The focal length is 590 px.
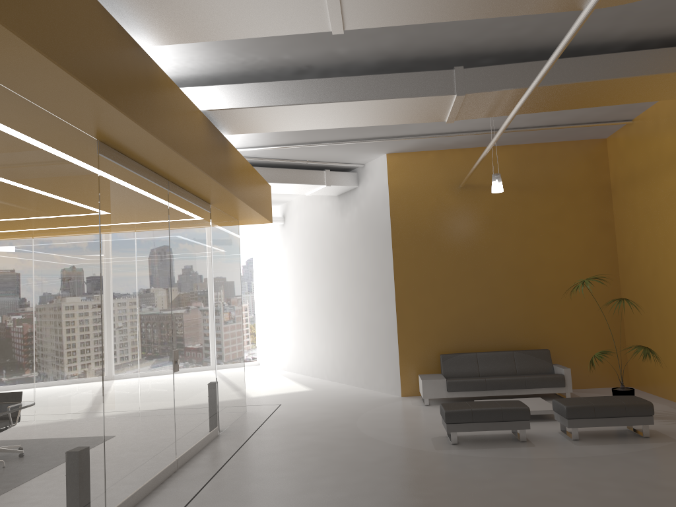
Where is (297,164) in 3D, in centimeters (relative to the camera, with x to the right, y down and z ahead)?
(-80, -174, 1148)

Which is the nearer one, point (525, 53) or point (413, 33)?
point (413, 33)

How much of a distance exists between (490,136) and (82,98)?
7626mm

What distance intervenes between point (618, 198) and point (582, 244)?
1004mm

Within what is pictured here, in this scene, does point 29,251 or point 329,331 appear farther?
point 329,331

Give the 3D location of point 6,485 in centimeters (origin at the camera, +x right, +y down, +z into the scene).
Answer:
(-204, 143, 360)

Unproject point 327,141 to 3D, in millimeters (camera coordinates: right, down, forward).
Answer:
(-185, -1904, 9959)

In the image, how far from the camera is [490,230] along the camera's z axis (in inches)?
423

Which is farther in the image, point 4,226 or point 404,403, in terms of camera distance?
point 404,403

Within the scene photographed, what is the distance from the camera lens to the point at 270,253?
16.8m

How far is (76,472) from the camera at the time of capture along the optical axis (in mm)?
4423

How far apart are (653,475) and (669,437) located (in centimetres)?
162

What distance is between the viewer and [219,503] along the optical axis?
533 centimetres

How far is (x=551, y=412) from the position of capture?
314 inches

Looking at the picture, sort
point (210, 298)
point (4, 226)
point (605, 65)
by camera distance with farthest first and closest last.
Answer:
point (210, 298) > point (605, 65) > point (4, 226)

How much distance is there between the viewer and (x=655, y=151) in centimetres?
895

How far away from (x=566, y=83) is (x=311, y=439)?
17.4 ft

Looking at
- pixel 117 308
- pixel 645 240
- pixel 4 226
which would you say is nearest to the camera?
pixel 4 226

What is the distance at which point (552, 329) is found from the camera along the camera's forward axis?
10.5m

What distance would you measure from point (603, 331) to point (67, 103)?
9.49 m

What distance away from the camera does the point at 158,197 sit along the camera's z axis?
21.3 feet

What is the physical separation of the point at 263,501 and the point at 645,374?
7.28 metres

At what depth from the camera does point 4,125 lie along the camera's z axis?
3788mm
